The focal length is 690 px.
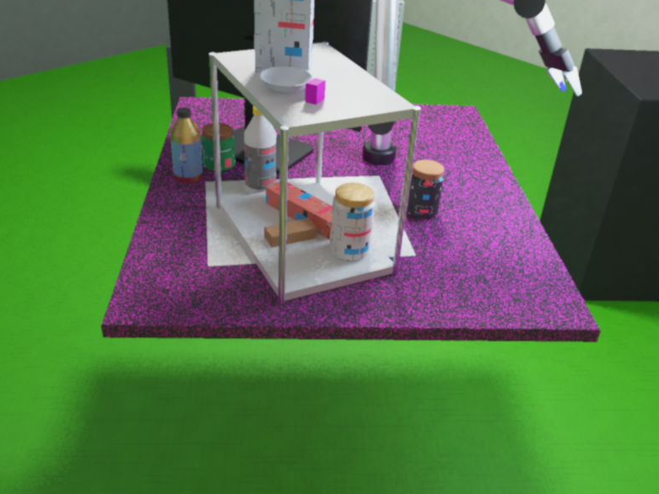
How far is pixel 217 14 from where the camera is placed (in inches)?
62.17

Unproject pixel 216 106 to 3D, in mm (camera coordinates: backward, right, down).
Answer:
(-1341, -219, -273)

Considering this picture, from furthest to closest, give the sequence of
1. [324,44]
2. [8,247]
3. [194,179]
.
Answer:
[8,247] → [194,179] → [324,44]

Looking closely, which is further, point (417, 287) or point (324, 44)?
point (324, 44)

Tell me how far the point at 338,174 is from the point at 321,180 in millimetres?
53

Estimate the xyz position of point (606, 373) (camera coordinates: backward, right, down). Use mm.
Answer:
(-2274, 909, 417)

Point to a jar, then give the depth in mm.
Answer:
(224,147), 1568 mm

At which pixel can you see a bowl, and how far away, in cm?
(285,78), 118.7 cm

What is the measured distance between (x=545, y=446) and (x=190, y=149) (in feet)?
4.33

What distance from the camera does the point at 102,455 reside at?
1.90 meters

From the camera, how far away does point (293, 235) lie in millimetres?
1334

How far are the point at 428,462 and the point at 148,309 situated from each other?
1.08 meters

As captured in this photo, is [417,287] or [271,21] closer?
[271,21]

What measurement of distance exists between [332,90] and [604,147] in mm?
1538

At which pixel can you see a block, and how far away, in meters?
(315, 91), 1.100 meters

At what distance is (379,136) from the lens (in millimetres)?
1647

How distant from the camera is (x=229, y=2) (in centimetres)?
154.7

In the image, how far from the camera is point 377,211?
1.50m

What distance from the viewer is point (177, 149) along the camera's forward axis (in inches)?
59.35

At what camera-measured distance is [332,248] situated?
1.31 m
